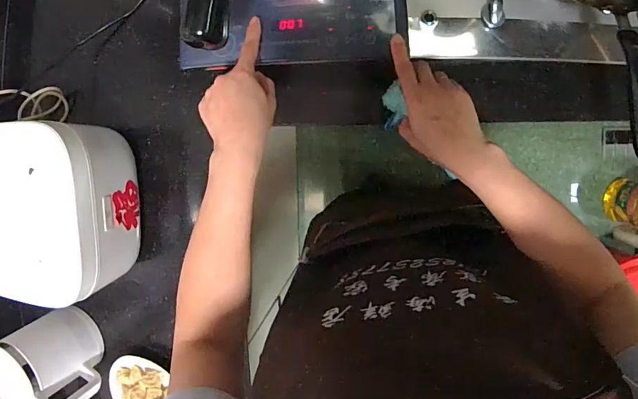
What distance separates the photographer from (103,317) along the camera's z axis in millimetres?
770

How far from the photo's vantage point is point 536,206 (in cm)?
40.4

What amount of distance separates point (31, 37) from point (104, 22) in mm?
199

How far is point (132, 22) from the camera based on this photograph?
697 mm

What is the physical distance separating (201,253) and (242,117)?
148 mm

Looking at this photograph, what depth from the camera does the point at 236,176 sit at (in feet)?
1.439

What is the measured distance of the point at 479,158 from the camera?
0.431 m

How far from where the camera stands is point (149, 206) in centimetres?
73.2

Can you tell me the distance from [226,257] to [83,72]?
1.797 feet

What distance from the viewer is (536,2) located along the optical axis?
0.598m

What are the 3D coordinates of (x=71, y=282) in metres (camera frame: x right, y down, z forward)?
(-0.336, 0.125, 0.524)

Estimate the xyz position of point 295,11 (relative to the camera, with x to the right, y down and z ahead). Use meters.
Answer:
(-0.030, -0.235, 0.512)

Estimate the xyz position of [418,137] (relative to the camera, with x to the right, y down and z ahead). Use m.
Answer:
(0.110, -0.067, 0.468)

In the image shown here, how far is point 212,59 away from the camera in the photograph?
548mm

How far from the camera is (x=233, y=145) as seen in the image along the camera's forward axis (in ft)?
1.451

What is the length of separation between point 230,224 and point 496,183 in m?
0.273
